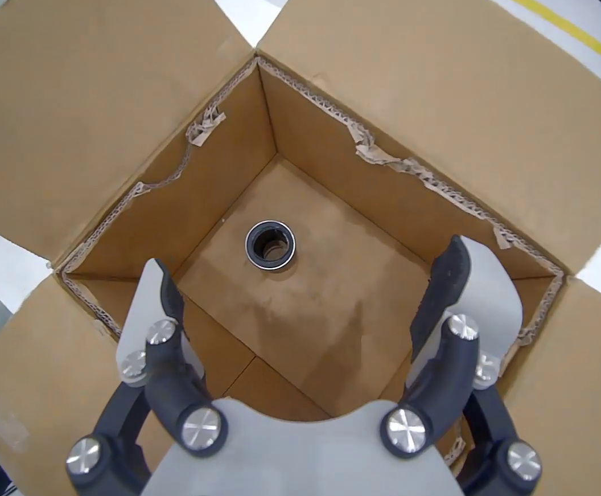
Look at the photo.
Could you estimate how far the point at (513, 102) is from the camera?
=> It's about 17.2 centimetres away.
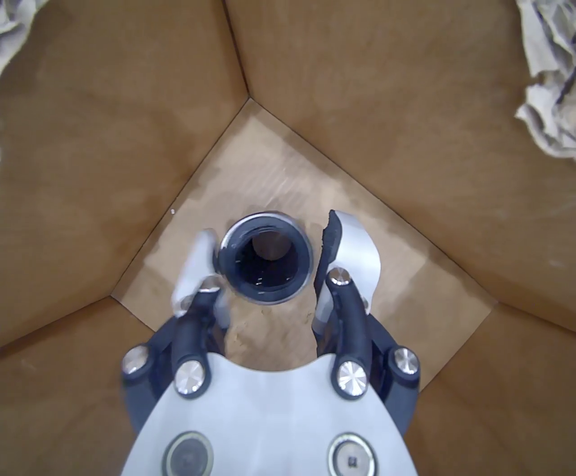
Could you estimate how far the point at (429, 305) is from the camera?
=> It's about 18.1 centimetres away.
